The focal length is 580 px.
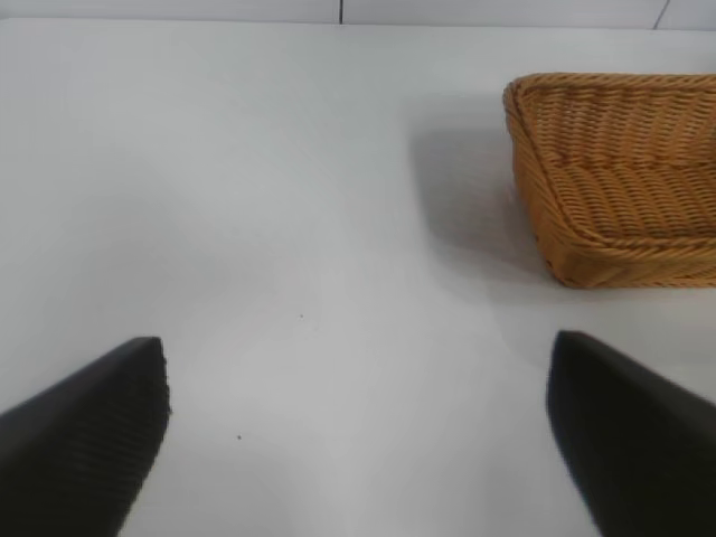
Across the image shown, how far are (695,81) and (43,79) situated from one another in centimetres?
60.4

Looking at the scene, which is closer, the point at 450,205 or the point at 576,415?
the point at 576,415

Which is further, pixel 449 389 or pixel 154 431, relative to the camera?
pixel 449 389

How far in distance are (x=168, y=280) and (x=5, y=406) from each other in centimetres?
13.0

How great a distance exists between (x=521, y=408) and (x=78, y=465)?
0.342m

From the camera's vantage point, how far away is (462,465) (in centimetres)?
36.3

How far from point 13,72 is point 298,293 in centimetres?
39.7

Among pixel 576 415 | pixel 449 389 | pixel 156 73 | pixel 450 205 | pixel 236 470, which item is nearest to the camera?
pixel 576 415

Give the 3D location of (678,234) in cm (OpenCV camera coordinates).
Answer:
(26.0, -1.6, 48.3)

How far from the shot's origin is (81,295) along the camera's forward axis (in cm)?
42.5

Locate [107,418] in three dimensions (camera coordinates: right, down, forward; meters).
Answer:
(-0.044, 0.028, 0.099)

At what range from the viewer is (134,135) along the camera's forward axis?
53.6cm

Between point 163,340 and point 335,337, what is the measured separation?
119 mm

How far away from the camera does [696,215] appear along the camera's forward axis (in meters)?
0.499

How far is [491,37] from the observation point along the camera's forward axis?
0.682 metres

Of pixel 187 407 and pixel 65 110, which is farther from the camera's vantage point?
pixel 65 110

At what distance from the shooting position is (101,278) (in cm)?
43.6

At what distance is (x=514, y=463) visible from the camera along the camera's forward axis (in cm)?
36.6

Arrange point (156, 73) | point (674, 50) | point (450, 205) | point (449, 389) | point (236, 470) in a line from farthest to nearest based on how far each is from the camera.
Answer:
point (674, 50)
point (156, 73)
point (450, 205)
point (449, 389)
point (236, 470)

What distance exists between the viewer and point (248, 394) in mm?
384

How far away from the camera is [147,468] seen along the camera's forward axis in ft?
0.381

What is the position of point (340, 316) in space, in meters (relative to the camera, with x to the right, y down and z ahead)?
(-0.018, 0.046, 0.427)

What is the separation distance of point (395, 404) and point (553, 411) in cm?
27.0
